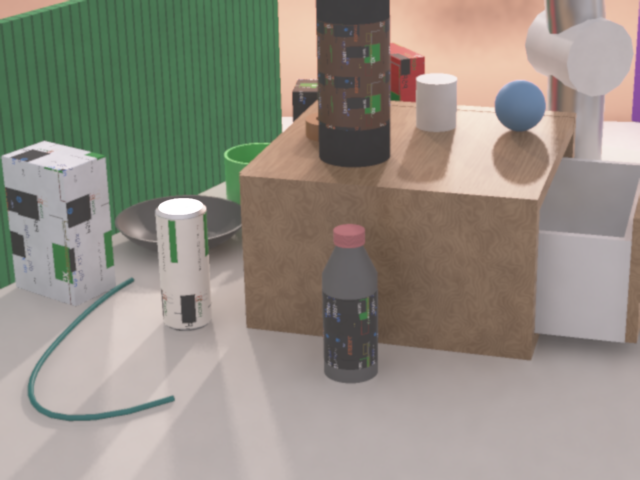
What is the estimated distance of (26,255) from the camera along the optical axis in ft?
5.090

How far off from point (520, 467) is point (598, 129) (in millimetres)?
691

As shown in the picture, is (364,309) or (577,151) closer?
(364,309)

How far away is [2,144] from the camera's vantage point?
181.3 centimetres

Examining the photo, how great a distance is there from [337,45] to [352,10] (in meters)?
0.039

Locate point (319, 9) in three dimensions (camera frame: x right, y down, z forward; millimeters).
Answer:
(-1, -232, 1380)

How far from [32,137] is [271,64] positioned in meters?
0.559

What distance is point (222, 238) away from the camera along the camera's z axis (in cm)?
163.9

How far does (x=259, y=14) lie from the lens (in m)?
2.241

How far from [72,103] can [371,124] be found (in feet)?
2.117

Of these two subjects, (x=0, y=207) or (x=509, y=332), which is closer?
(x=509, y=332)

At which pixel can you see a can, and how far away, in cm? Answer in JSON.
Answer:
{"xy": [184, 264], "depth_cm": 143.1}

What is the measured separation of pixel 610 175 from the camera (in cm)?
156.0

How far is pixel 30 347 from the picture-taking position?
4.710 feet

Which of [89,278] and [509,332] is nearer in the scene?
[509,332]

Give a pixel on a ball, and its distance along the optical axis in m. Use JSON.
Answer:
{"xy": [520, 105], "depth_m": 1.488}

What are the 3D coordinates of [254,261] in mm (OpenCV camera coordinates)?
(-69, 23, 1435)

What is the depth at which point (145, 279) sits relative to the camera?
1.595 m

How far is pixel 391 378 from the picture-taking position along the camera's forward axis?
135.4cm
